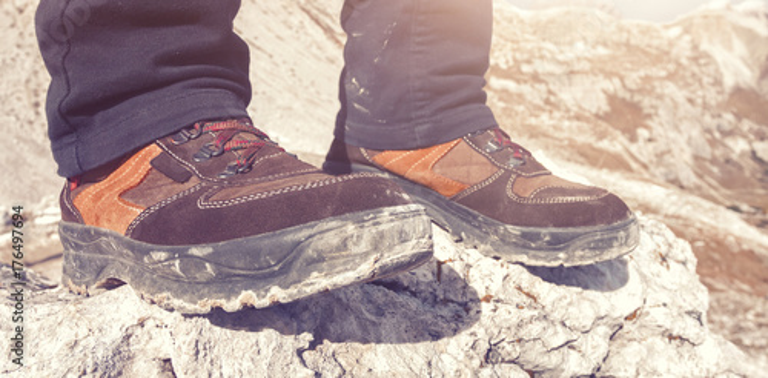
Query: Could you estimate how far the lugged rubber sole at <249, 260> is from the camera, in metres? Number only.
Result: 0.375
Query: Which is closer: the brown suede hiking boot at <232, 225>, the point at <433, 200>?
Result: brown suede hiking boot at <232, 225>
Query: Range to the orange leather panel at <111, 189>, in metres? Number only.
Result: 0.428
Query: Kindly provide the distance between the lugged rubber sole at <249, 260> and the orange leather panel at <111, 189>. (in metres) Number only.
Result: 0.144
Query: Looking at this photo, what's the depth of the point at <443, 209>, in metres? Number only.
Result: 0.569
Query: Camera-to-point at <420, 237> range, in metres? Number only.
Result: 0.372
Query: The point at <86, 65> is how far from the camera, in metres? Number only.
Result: 0.408
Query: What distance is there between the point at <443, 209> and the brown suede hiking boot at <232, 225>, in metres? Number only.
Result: 0.255
